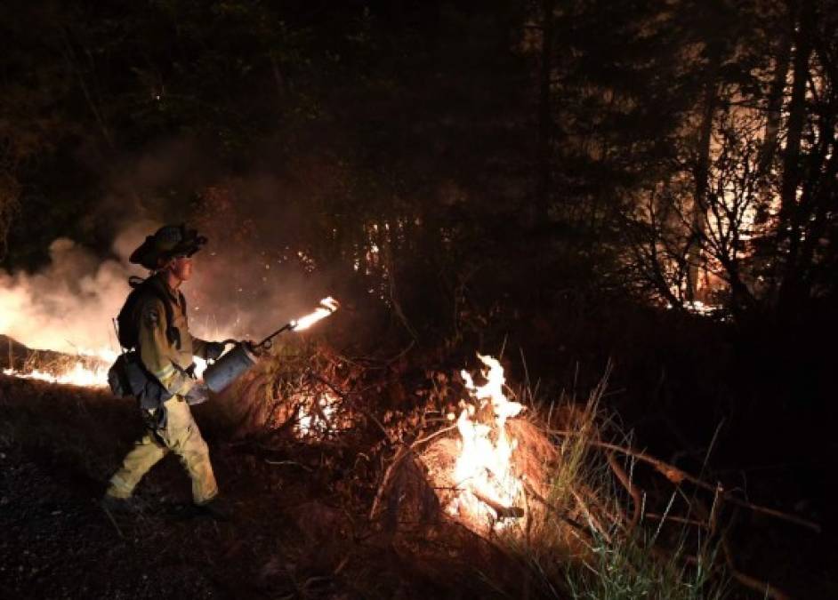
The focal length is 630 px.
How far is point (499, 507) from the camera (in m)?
4.449
